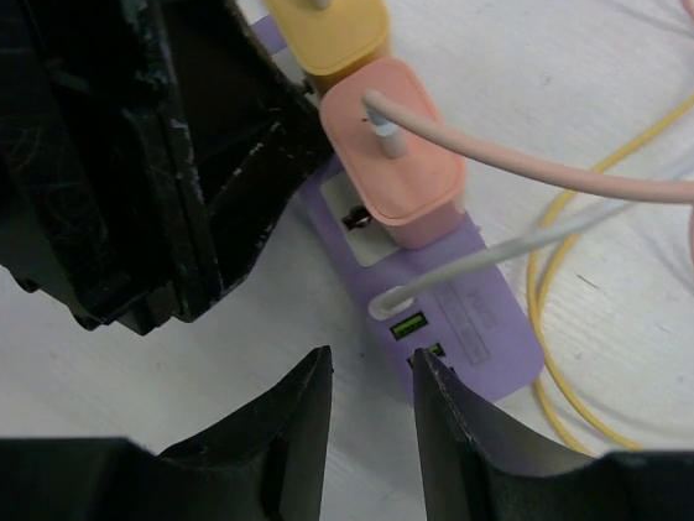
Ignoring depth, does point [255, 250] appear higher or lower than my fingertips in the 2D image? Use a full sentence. Point [255, 250] is higher in the 2D image.
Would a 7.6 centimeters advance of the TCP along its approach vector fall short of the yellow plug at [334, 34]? no
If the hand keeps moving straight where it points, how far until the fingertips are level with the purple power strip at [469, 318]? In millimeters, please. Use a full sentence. The forward distance from the fingertips along the gripper's axis to the purple power strip at [469, 318] is 20 millimeters.
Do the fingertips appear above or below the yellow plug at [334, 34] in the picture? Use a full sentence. The fingertips appear below the yellow plug at [334, 34] in the picture.
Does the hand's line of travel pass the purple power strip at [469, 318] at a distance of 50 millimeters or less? yes
